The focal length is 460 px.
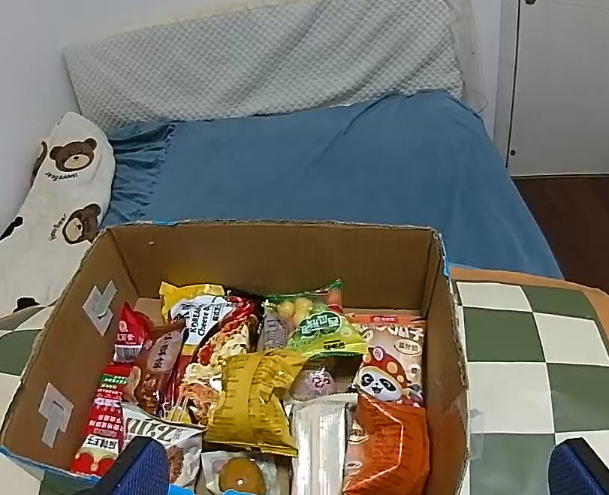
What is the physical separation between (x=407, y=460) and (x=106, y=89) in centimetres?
189.6

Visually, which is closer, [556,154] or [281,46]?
[281,46]

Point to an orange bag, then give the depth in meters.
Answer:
(389, 452), 0.302 meters

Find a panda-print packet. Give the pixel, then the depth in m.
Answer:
[391, 362], 0.398 m

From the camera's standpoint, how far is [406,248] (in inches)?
16.61

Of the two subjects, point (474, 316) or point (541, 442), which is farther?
point (474, 316)

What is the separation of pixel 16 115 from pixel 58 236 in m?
0.558

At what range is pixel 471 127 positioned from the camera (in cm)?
146.3

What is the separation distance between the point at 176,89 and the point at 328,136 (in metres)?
0.689

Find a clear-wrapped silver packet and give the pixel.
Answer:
(320, 452)

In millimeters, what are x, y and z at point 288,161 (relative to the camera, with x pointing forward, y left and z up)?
(1440, 52, 270)

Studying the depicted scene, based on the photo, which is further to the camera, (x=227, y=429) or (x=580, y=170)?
(x=580, y=170)

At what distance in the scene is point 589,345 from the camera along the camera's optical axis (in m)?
0.412

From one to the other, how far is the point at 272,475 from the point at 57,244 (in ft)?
3.739

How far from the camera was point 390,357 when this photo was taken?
39.9 cm

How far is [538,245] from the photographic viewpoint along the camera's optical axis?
3.318 ft

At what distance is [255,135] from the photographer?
5.289 ft

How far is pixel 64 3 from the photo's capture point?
152.2 centimetres

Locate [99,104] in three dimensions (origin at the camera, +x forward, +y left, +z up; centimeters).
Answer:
(177.2, 87.8, 62.7)

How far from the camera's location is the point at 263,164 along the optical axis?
1452 millimetres
